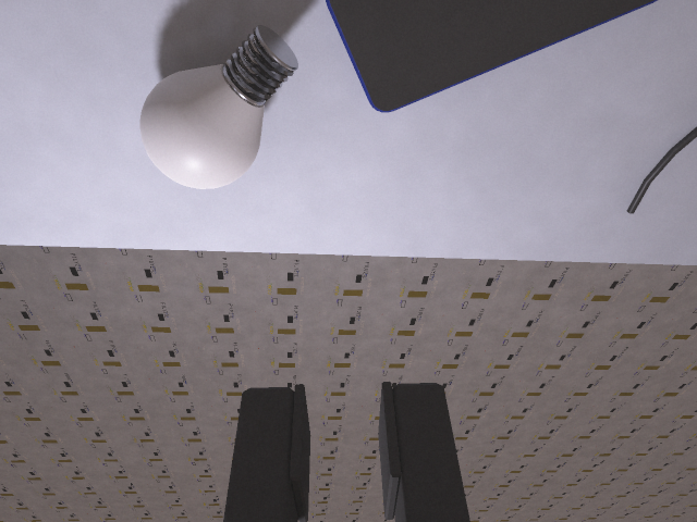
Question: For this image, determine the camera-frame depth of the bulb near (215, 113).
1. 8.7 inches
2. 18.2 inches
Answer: 1. 8.7 inches

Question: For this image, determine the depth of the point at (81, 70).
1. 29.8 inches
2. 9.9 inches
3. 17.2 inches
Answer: 2. 9.9 inches

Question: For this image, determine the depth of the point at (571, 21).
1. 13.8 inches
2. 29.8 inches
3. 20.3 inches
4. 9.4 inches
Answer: 4. 9.4 inches

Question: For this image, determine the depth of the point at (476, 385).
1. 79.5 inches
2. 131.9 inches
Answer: 1. 79.5 inches

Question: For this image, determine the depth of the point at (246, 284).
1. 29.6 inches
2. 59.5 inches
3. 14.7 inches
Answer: 2. 59.5 inches

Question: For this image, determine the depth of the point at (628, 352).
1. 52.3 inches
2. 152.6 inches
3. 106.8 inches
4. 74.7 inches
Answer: 4. 74.7 inches

